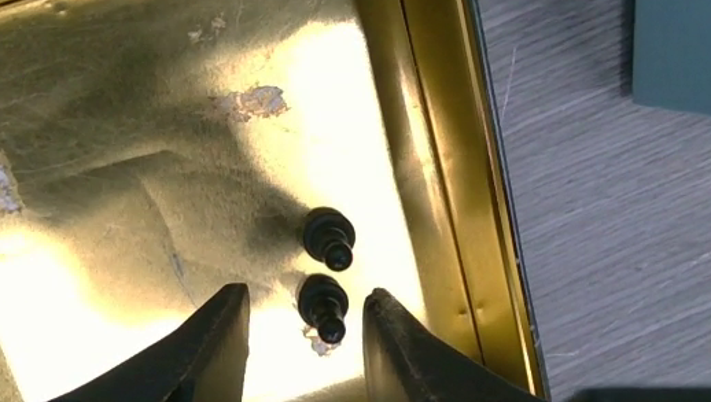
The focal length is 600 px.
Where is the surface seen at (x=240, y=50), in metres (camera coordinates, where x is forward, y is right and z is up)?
(0.162, -0.031, 0.041)

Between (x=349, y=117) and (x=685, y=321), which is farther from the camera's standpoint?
(x=685, y=321)

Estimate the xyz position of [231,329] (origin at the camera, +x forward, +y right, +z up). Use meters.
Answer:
(0.115, -0.025, -0.026)

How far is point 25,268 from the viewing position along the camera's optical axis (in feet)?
0.539

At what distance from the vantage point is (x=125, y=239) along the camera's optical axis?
0.169m

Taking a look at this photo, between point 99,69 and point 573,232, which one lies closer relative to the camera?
point 99,69

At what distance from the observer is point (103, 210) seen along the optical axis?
165 mm

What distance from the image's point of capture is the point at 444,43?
0.159m

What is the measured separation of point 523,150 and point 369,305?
0.292 feet

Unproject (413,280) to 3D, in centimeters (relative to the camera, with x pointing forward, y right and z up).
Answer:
(19.0, 1.8, -2.6)

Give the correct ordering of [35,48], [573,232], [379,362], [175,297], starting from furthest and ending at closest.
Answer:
1. [573,232]
2. [175,297]
3. [35,48]
4. [379,362]

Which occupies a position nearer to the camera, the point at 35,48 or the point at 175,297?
the point at 35,48

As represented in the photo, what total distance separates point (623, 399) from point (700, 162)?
198 millimetres

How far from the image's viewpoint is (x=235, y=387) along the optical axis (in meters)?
0.118

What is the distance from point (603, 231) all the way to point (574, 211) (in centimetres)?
1.3

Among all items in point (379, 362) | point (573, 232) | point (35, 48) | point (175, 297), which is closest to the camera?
point (379, 362)

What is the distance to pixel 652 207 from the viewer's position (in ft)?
0.674

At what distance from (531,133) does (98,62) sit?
0.423 ft

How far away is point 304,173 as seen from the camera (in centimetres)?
17.4

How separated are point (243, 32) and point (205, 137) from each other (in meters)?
0.031

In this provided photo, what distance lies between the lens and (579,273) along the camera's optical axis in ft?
0.677

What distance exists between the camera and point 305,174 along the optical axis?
0.572 feet

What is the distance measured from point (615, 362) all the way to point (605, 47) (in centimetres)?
11.1
